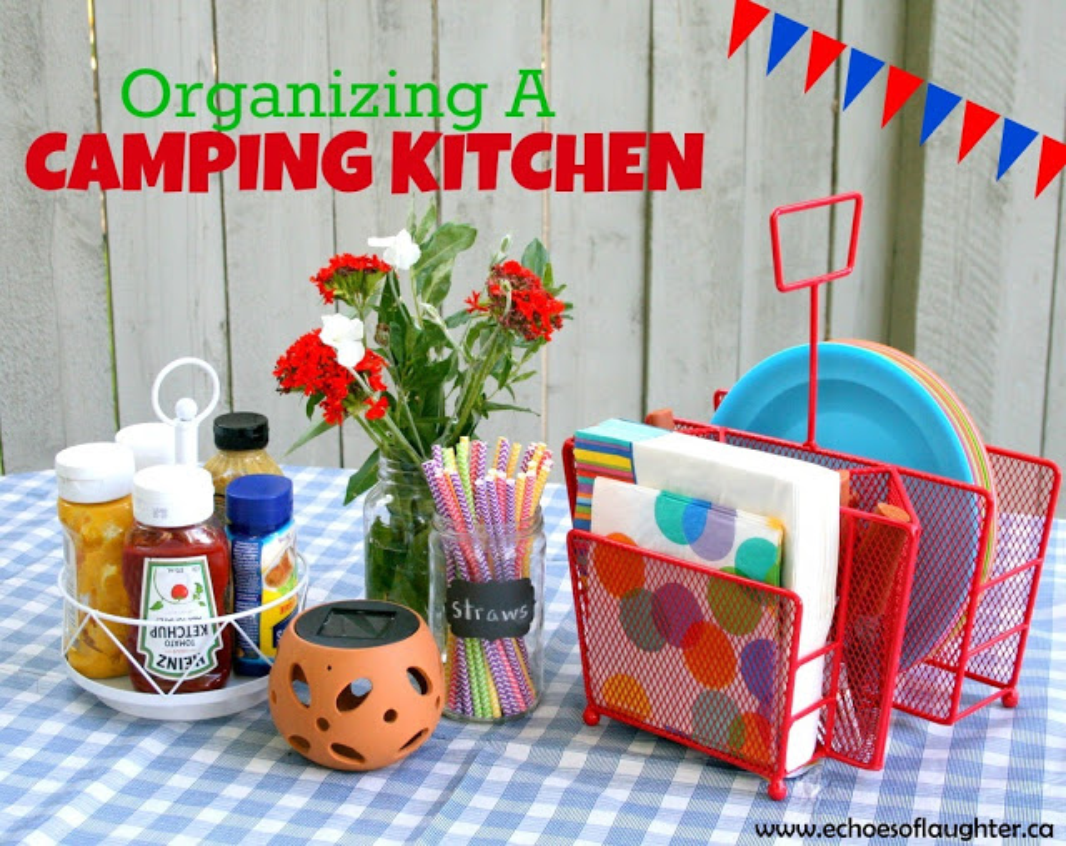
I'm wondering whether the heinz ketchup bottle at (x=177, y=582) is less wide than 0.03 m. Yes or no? no
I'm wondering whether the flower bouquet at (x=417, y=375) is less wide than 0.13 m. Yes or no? no
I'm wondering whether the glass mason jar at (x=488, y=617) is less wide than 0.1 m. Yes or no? yes
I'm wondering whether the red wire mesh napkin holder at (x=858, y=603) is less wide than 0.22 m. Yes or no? no
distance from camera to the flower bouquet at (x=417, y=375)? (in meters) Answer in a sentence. The camera is separated from the flower bouquet at (x=417, y=375) by 1.576 m.
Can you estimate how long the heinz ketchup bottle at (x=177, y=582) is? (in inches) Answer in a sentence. At full length, the heinz ketchup bottle at (x=177, y=582) measures close to 6.3 in.
